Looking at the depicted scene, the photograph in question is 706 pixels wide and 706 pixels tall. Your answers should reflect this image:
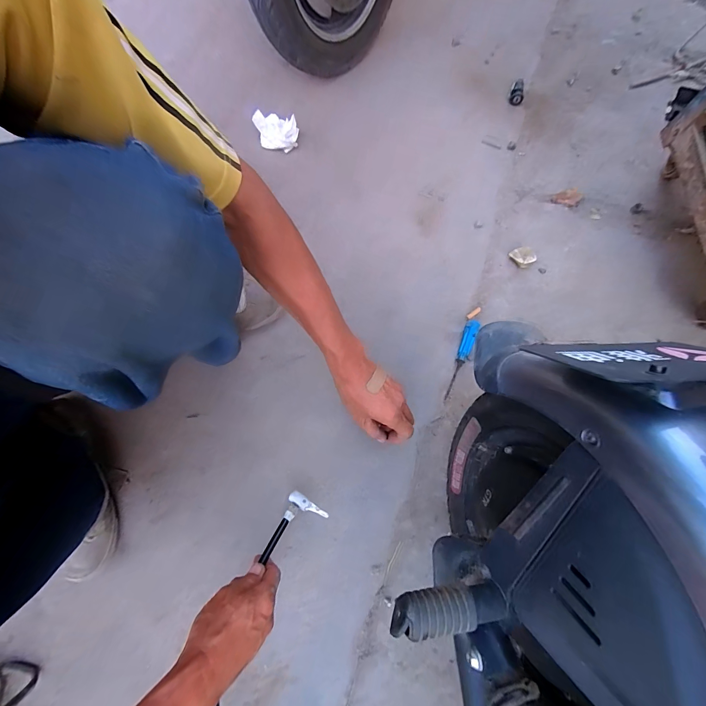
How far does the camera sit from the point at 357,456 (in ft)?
1.776

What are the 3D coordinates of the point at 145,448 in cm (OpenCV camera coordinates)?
(-33.4, 15.4, 52.5)

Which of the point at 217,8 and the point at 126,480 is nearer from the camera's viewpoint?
the point at 126,480

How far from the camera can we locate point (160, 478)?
519 mm

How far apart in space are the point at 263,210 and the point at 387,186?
413 millimetres

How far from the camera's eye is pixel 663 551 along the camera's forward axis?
19.0 cm

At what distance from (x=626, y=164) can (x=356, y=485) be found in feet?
2.776

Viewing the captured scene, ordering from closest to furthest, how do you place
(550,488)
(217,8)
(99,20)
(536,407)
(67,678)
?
(99,20) < (550,488) < (536,407) < (67,678) < (217,8)

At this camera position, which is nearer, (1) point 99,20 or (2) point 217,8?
(1) point 99,20

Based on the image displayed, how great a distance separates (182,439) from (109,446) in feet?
0.346

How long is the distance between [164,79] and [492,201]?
59.4 cm

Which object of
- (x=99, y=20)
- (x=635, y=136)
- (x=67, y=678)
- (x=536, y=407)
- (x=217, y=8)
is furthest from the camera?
(x=217, y=8)

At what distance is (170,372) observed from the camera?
0.550 metres

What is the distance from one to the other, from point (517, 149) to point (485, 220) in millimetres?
204

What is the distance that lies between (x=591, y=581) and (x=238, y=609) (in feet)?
1.083

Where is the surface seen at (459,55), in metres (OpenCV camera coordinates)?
(0.252, -0.705, 0.772)

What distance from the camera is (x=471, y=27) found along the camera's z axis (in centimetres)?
74.6

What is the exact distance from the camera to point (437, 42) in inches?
30.34

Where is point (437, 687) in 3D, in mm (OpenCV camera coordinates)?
(117, 459, 448)

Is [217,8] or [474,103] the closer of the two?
[474,103]

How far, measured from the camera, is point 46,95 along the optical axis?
0.618ft

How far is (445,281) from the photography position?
60.9 centimetres

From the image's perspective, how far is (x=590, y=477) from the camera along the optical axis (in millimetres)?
230
